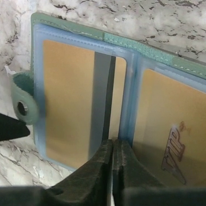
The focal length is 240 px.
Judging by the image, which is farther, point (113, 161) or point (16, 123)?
point (16, 123)

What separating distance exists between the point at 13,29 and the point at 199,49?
135 mm

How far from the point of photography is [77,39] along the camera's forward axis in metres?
0.14

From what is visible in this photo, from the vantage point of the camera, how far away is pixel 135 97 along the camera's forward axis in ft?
0.42

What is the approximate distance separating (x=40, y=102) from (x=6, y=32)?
64 millimetres

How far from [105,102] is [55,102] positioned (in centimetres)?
3.7

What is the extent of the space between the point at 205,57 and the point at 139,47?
3.2 centimetres

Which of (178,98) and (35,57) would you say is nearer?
(178,98)

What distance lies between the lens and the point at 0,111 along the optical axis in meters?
0.23

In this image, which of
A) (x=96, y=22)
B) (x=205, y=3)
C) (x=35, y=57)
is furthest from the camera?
(x=35, y=57)

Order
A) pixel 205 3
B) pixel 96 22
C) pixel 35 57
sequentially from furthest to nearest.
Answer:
pixel 35 57 > pixel 96 22 > pixel 205 3

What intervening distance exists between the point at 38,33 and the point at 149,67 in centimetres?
7.4

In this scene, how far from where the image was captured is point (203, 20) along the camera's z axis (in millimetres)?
103

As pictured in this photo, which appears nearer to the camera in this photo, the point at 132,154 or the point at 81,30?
the point at 132,154

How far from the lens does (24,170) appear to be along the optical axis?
0.24 meters

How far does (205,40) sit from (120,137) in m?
0.07

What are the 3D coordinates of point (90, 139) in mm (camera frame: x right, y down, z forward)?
(-8, 23, 156)

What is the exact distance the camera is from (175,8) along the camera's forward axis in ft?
0.36

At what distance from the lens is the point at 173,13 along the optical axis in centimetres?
11.0

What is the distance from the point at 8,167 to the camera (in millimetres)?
262

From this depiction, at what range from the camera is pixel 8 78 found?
208mm

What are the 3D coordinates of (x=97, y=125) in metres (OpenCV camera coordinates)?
(-0.003, 0.014, 0.149)

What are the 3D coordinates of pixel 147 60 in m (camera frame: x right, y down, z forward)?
(0.022, -0.021, 0.119)
